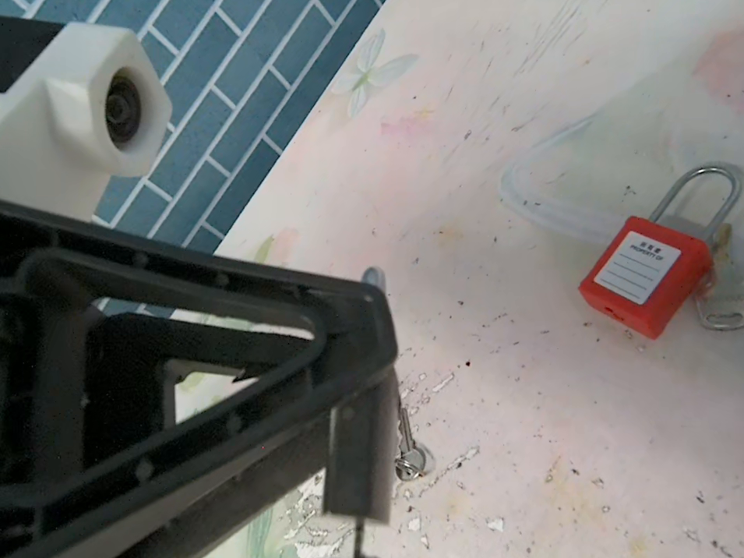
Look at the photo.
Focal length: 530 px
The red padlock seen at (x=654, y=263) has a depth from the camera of 0.25 metres.
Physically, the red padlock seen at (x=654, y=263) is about 0.10 metres in length.
